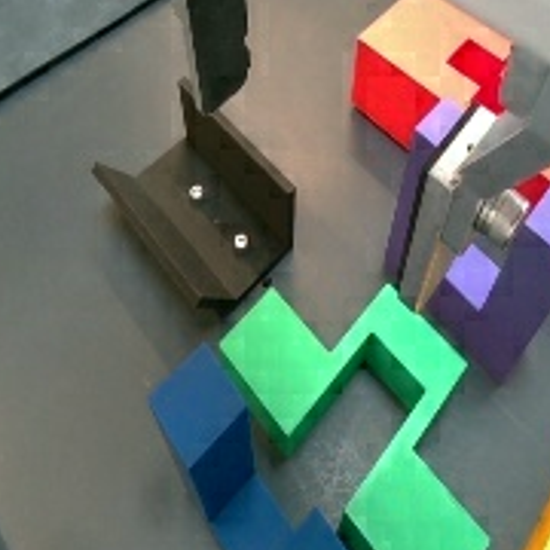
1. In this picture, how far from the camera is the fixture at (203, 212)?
It's 36.1 cm away.
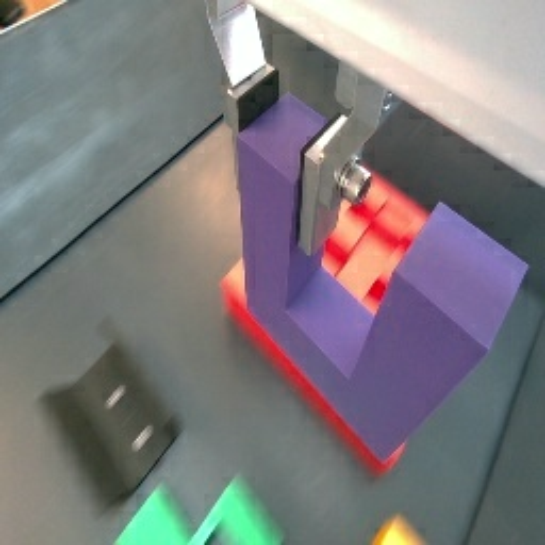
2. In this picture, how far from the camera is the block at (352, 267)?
It's 41.1 cm away.
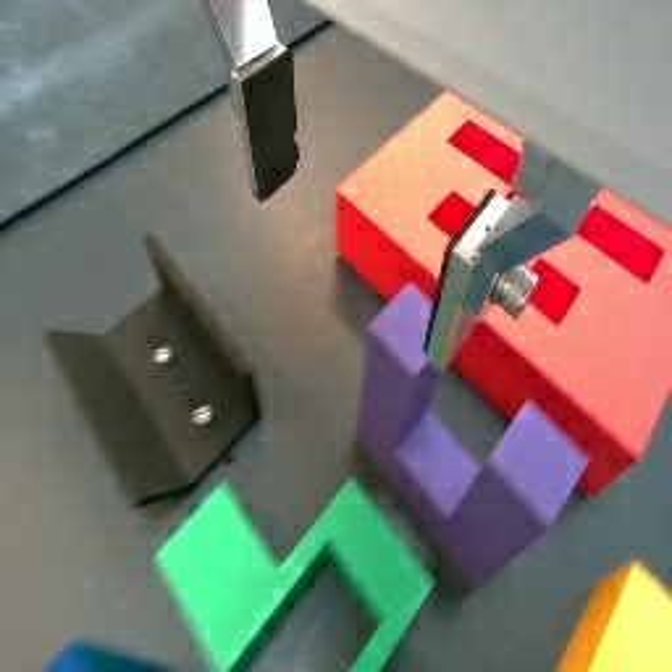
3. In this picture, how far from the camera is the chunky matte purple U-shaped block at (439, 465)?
It's 23.6 cm away.
